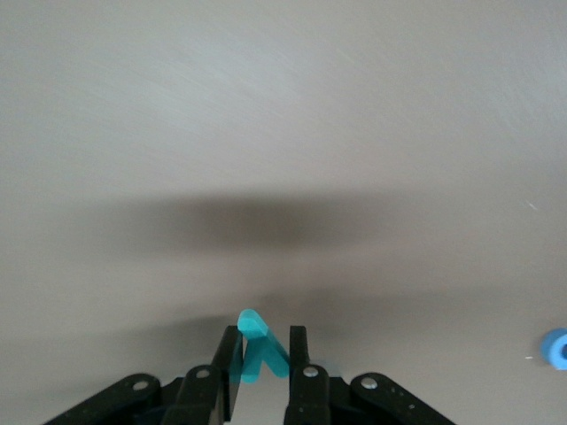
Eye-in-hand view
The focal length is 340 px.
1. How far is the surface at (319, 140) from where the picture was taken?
about 18.1 centimetres
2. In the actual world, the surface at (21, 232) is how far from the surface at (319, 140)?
about 15.7 centimetres
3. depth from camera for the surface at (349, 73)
about 17.7 centimetres
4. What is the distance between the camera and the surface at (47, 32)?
about 15.7 centimetres
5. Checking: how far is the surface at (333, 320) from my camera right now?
about 19.8 centimetres
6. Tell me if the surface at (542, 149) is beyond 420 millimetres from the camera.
no
